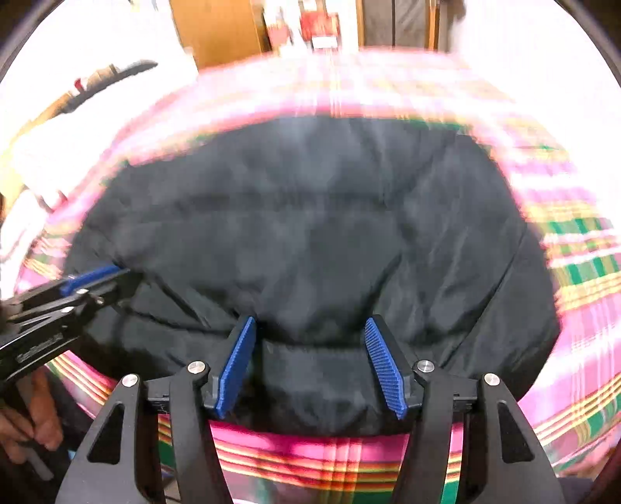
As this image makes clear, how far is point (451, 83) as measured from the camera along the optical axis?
0.469 m

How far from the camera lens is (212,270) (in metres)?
0.136

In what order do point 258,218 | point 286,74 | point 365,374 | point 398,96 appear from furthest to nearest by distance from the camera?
point 286,74 > point 398,96 > point 258,218 > point 365,374

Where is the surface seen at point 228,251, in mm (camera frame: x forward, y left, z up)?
(140, 49, 6)

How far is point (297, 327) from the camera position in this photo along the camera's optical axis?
119mm

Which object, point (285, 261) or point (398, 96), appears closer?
point (285, 261)

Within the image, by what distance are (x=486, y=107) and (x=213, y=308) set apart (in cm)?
68.5

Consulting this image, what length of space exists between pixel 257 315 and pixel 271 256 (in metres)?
0.035

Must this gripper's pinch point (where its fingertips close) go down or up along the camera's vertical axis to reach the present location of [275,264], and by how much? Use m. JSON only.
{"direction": "up", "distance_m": 0.034}

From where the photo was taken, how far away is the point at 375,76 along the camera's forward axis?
0.550 meters

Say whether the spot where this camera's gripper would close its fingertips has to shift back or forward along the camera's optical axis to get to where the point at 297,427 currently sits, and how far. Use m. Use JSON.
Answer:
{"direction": "back", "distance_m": 0.034}

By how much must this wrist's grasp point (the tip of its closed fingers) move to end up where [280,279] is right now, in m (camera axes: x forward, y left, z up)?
(0.000, 0.016, 0.026)

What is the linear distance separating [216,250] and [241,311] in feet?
0.138

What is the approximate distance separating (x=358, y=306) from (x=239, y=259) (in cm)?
7.2

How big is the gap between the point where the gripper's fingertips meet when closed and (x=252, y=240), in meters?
0.061

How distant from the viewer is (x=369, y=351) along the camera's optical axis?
10.7cm

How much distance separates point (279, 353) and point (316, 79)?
752 mm

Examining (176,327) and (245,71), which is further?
(245,71)

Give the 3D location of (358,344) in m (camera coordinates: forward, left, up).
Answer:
(0.119, -0.026, -0.044)

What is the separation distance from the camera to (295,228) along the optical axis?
5.71 inches

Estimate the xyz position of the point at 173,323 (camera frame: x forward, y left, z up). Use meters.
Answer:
(0.128, 0.084, -0.040)

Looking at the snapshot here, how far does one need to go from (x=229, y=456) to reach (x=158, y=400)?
0.464 ft

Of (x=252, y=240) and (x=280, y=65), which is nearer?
(x=252, y=240)

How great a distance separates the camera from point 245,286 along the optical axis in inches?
5.13

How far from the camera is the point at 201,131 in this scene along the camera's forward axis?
462 mm

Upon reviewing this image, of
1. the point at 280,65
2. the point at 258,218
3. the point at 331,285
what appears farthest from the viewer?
the point at 280,65

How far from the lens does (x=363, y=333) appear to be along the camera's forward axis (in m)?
0.119
